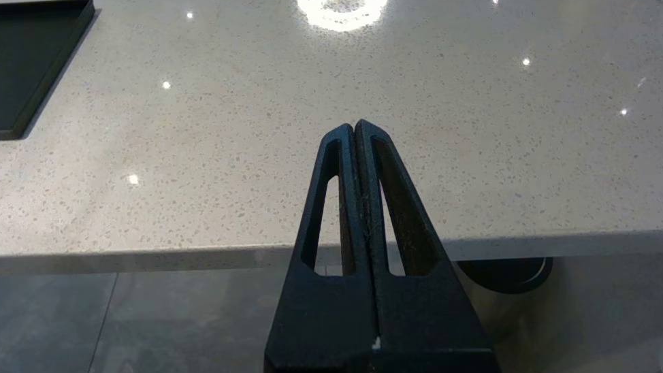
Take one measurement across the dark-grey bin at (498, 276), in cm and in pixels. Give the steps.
Physical size ≈ 16.1 cm
Edge pixels: (469, 278), (549, 275)
Apparent size = √((549 - 469)² + (278 - 275)²) = 80 px
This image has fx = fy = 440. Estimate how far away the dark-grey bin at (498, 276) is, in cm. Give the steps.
Depth = focal length · physical size / apparent size = 440 · 16.1 / 80 = 88.6 cm
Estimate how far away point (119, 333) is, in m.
1.112
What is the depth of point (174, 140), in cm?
41.4
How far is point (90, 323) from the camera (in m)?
1.130
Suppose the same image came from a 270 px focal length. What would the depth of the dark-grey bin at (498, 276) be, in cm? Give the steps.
Depth = focal length · physical size / apparent size = 270 · 16.1 / 80 = 54.3 cm
